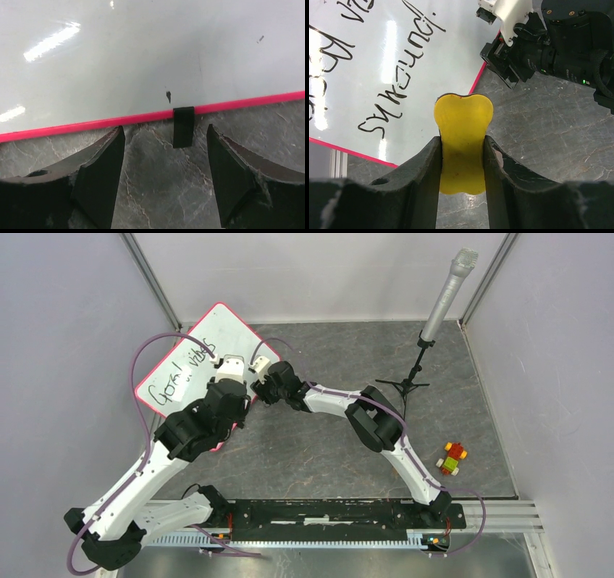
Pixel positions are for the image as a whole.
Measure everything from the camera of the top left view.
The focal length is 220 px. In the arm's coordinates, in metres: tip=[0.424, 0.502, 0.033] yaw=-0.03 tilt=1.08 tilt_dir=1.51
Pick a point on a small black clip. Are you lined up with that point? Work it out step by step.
Small black clip: pixel (184, 126)
Going straight down, the gripper lands at: (164, 133)
Gap right in the image ≈ 0.011 m
Gap up in the image ≈ 0.002 m
Image right, in the arm's axes = (cos(yaw), sin(yaw)) = (cos(-0.03), sin(-0.03)) = (1.000, -0.030)
Image up, in the arm's axes = (-sin(yaw), cos(yaw)) = (0.030, 1.000)
Move = gap right × image right + gap up × image up = 0.011 × (1.000, -0.030) + 0.002 × (0.030, 1.000) = (0.011, 0.002) m
Goal = tip + move = (0.424, 0.502) + (0.011, 0.002) = (0.435, 0.504) m
Distance to move = √(0.011² + 0.002²) = 0.011 m
Lined up (within 0.02 m)? 0.011 < 0.02, so yes
